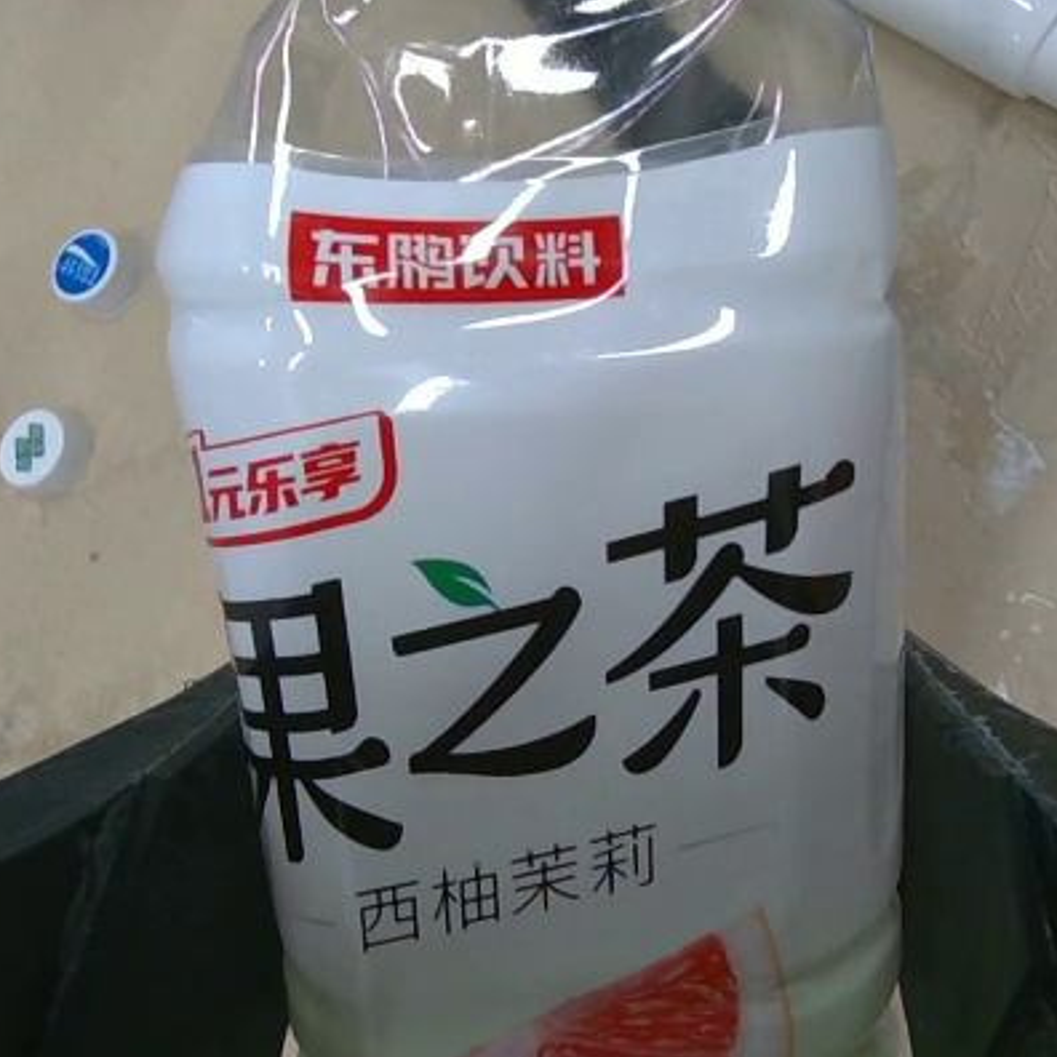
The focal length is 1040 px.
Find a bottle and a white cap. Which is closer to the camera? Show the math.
Bottle: at (529, 233), depth ≈ 8.3 cm
White cap: at (44, 452), depth ≈ 36.2 cm
Compare the depths: 8.3 < 36.2
Closer: bottle
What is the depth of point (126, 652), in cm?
34.3
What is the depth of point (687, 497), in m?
0.087
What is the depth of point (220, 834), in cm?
9.9
